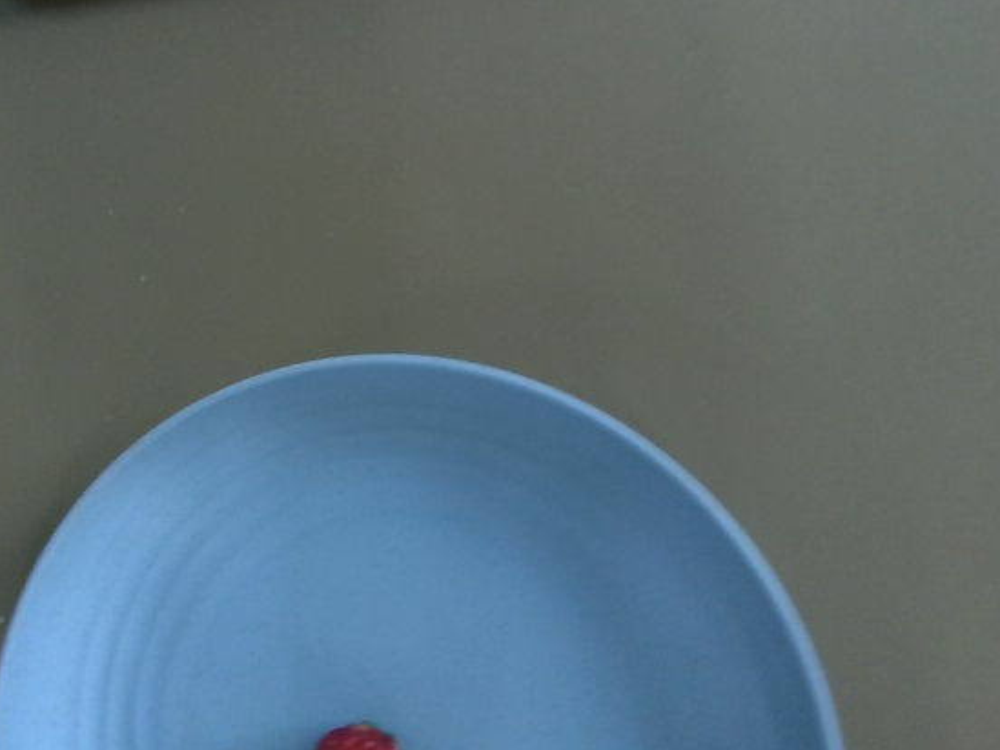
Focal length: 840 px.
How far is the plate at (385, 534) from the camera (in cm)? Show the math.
Physical size ≈ 18.7 cm
Edge pixels: (42, 554), (760, 554)
Apparent size = 760 - 42 = 718 px
Depth = focal length × physical size / apparent size = 840 × 18.7 / 718 = 21.9 cm
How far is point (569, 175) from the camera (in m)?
0.24
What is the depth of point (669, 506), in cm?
21.7
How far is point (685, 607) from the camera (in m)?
0.22
